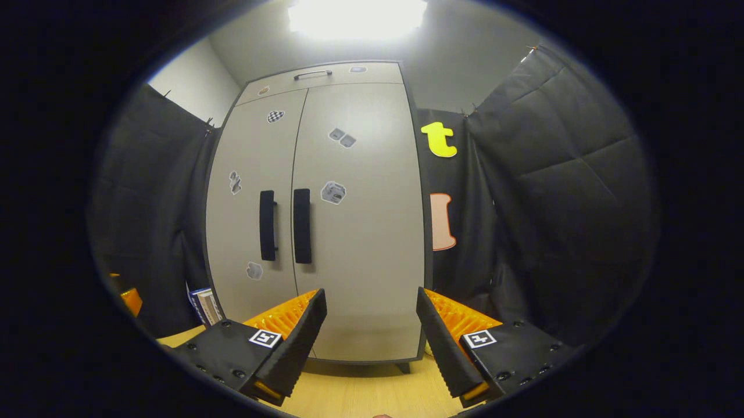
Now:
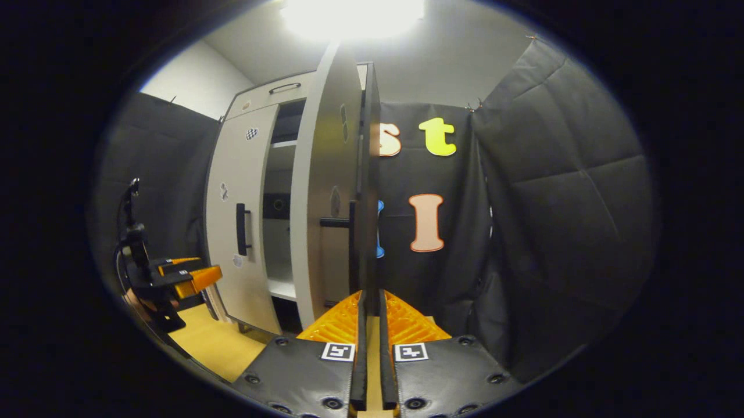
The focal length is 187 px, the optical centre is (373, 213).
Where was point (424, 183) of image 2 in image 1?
[432, 183]
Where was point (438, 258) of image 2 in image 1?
[451, 255]
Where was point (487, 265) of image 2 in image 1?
[497, 257]
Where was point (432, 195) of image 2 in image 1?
[441, 195]
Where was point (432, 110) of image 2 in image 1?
[431, 114]
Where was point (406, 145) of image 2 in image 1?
hidden
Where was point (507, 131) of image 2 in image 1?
[502, 132]
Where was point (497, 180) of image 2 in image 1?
[497, 177]
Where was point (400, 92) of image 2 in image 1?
hidden
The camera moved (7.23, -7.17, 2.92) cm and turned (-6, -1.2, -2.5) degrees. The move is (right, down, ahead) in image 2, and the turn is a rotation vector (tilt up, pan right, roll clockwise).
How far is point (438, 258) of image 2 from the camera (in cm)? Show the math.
Same point in image 1: (451, 255)
Lens distortion: too large to triangulate
Estimated depth ≈ 68.6 cm
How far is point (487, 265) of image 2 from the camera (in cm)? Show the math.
Same point in image 1: (497, 257)
Lens distortion: too large to triangulate
Estimated depth ≈ 63.8 cm
